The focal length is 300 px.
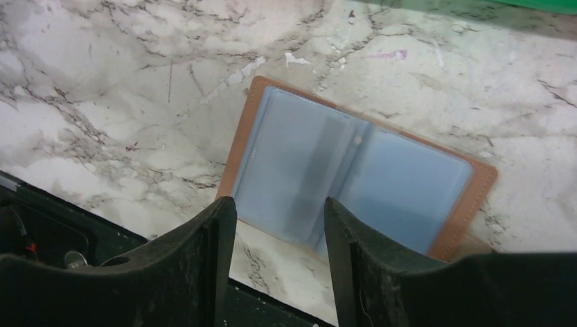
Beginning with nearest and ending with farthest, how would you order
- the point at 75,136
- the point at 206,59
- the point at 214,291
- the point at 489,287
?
the point at 489,287
the point at 214,291
the point at 206,59
the point at 75,136

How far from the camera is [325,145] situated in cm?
19.3

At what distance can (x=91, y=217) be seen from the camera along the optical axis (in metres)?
0.282

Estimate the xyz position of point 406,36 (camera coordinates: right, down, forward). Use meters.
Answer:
(0.069, -0.075, 0.176)

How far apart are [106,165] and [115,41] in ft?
0.345

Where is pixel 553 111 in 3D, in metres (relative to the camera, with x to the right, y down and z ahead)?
(0.143, -0.028, 0.160)

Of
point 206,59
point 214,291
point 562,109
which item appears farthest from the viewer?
point 206,59

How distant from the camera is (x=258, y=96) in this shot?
0.207m

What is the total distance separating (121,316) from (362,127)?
6.27 inches

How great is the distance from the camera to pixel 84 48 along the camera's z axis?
0.822 feet

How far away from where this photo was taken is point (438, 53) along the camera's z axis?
0.172 meters

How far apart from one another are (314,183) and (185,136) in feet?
0.354

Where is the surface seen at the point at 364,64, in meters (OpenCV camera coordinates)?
(0.047, -0.061, 0.186)

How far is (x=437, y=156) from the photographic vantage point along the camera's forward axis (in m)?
0.176

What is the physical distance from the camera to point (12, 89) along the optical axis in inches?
11.21

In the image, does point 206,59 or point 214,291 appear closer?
point 214,291

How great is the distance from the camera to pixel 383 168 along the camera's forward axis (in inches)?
7.23

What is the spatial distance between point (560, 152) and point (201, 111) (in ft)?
0.742

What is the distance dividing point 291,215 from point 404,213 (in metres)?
0.075

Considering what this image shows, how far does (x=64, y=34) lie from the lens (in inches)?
10.01

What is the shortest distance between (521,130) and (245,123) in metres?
0.168

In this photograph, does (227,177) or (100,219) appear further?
(100,219)

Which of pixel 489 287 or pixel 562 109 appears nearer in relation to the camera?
pixel 489 287
